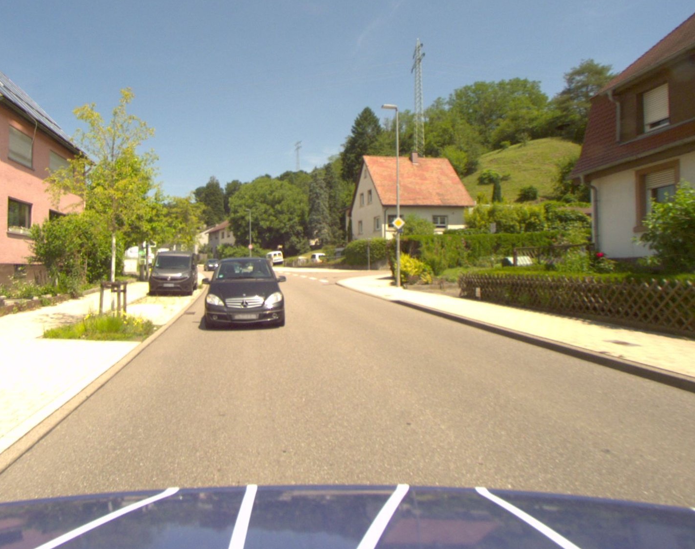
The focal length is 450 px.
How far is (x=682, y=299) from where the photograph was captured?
27.1 ft

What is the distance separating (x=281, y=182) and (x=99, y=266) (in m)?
57.7

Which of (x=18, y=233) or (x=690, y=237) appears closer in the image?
(x=690, y=237)

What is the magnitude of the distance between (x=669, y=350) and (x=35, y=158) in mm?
20206

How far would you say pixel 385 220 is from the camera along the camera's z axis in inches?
1669

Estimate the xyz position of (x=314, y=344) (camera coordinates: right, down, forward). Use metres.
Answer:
(-0.72, 1.33, 8.65)

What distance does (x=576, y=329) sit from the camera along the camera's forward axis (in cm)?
984

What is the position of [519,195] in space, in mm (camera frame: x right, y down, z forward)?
(19790, -9775, 60086)

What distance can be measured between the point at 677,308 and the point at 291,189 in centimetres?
6808

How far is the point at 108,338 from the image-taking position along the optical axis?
7810 millimetres

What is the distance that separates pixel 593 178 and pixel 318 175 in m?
55.6

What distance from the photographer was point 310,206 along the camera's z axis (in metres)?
68.4

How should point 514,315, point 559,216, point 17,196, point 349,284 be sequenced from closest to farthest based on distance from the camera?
point 514,315
point 17,196
point 349,284
point 559,216

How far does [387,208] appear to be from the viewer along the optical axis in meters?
42.2

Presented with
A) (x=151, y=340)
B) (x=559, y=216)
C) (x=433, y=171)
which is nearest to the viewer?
(x=151, y=340)

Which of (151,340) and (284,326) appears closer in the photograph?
(151,340)

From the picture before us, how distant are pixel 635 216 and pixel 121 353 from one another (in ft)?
48.4

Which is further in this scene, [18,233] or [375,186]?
[375,186]

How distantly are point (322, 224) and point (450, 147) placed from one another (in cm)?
2117

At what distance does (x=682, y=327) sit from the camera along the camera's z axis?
8282 millimetres

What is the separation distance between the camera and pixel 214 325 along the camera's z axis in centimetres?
911

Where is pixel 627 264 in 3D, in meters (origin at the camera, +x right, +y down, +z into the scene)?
(7.96, -0.33, 15.41)

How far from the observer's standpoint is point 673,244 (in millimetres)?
8847
